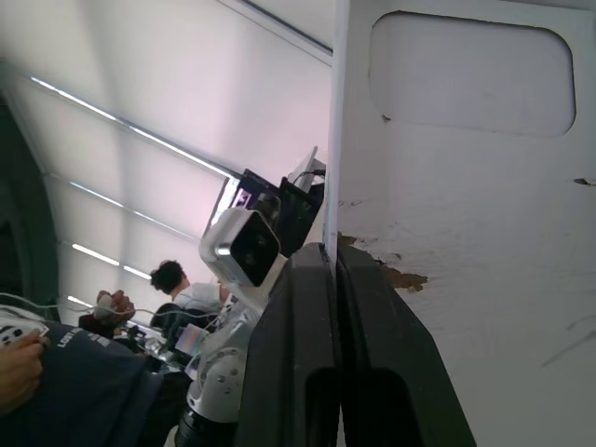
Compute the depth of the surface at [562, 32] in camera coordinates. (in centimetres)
13.7 cm

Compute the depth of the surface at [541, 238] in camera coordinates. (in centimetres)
11.8 cm

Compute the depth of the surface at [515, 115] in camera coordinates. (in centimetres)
12.8 cm

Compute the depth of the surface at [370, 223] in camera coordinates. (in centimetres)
11.6 cm

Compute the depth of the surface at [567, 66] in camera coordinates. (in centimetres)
13.6 cm

